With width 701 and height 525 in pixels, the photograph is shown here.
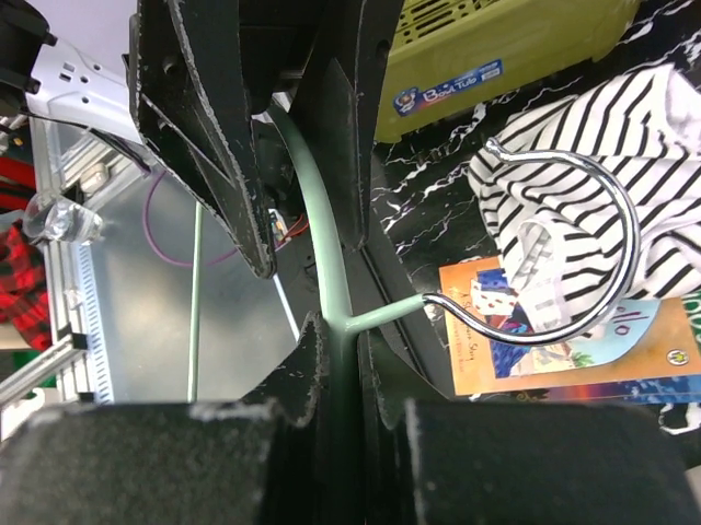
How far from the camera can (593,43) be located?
1.462ft

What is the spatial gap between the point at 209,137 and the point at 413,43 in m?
0.306

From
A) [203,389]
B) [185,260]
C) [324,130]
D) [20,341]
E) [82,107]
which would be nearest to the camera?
[324,130]

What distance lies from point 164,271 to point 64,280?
25.7 centimetres

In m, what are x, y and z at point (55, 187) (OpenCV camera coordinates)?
(-0.621, -0.165, 0.879)

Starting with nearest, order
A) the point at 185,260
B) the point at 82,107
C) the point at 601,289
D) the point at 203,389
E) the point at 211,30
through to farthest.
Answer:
the point at 211,30 → the point at 601,289 → the point at 82,107 → the point at 203,389 → the point at 185,260

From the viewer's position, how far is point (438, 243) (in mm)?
513

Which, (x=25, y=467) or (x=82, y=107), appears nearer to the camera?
(x=25, y=467)

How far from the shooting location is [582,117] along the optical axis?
415 mm

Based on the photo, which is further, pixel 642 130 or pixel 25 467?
pixel 642 130

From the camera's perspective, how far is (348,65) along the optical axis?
0.155m

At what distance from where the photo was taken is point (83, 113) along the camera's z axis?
15.74 inches

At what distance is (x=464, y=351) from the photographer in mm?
413

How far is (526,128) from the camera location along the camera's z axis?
18.56 inches

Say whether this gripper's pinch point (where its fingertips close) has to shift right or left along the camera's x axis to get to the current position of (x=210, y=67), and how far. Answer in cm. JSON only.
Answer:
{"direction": "left", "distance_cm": 4.1}

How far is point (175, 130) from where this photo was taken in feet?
0.536

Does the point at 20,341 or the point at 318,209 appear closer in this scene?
the point at 318,209

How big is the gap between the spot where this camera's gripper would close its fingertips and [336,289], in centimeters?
2.1

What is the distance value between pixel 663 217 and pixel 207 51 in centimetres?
37.1

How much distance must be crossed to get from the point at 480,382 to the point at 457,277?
10.5 cm

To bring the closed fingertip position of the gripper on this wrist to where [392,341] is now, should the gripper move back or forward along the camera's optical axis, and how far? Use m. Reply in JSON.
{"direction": "back", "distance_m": 0.036}

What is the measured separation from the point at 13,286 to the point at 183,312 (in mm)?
731

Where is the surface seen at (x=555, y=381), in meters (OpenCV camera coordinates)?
(0.177, 0.100, 0.375)

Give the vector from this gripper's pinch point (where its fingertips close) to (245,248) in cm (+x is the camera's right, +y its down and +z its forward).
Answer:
(-4.0, -2.6, 1.7)

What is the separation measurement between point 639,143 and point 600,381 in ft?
0.723

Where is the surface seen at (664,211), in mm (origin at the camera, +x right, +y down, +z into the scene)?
(254, -46, 348)

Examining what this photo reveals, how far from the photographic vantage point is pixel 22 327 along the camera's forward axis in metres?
1.123
